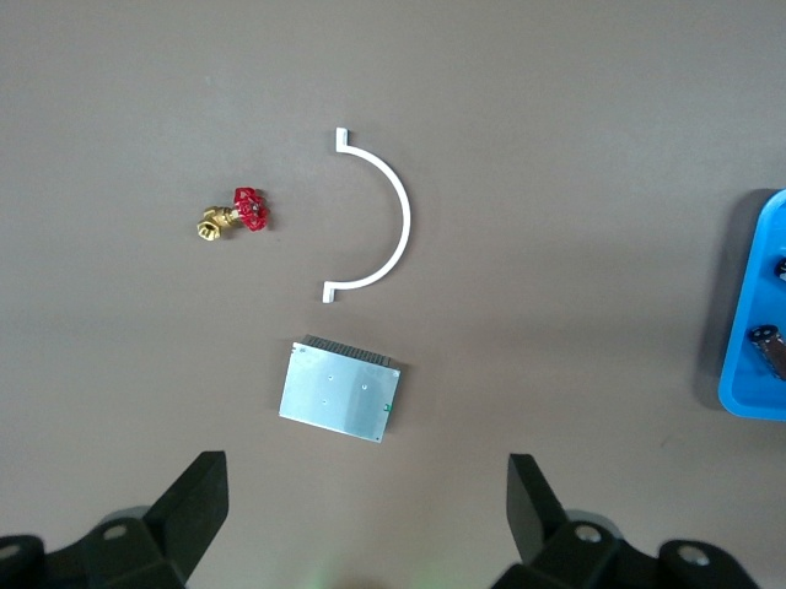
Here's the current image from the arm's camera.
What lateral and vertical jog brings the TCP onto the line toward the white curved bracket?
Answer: 51mm left; 210mm up
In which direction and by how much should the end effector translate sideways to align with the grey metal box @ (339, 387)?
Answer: 58mm left
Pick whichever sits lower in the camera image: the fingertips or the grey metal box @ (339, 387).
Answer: the fingertips
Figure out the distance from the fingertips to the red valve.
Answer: 422mm
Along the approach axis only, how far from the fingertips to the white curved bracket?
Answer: 377mm
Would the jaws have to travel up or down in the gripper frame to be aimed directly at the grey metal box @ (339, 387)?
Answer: down
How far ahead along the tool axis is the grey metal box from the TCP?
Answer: 395mm
